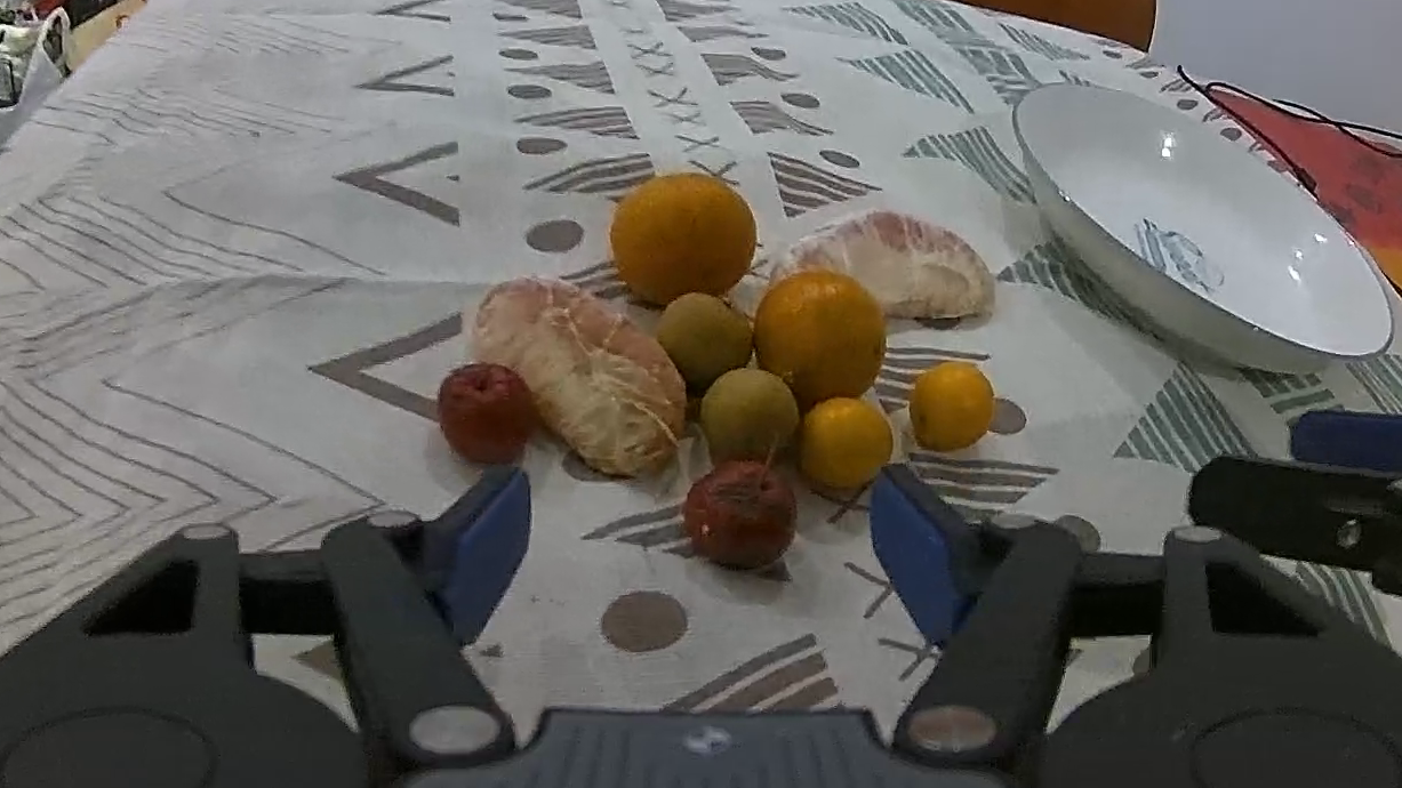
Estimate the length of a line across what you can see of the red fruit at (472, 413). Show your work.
Real size ≈ 2.4 cm
Opposite edges: (437, 413), (537, 413)
Size in the image = 537 - 437 = 100 px
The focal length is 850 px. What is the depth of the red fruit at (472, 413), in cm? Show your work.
Depth = focal length · real size / size in the image = 850 · 2.4 / 100 = 20.4 cm
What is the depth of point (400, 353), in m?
0.221
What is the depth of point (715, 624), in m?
0.176
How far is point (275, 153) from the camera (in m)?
0.276
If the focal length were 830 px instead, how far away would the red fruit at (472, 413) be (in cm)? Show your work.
Depth = focal length · real size / size in the image = 830 · 2.4 / 100 = 19.9 cm
